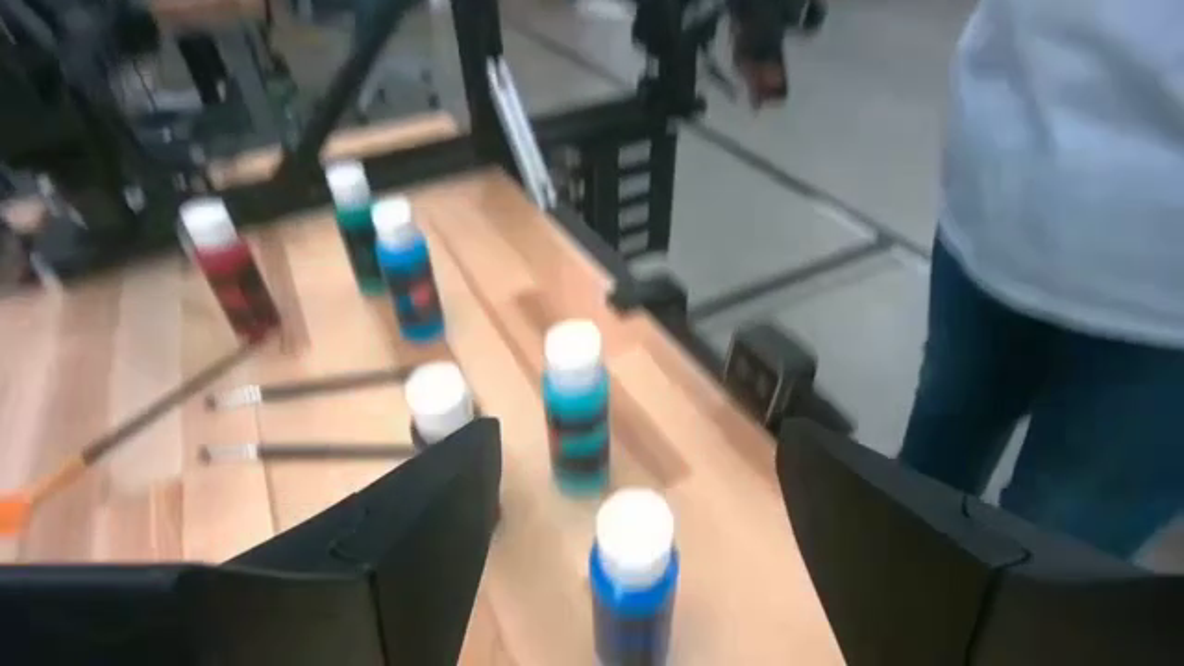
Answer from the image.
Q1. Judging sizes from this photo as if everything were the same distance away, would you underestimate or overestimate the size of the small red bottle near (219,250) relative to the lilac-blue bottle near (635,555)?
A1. underestimate

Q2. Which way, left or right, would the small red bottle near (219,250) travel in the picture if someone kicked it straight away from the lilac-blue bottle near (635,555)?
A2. left

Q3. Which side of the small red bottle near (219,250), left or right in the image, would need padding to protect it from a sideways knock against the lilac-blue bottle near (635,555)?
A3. right

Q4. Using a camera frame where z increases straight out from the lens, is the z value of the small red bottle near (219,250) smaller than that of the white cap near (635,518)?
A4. no

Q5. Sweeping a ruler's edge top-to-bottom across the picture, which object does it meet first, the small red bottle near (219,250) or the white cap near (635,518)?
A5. the small red bottle

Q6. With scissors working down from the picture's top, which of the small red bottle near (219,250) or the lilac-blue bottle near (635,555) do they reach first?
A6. the small red bottle

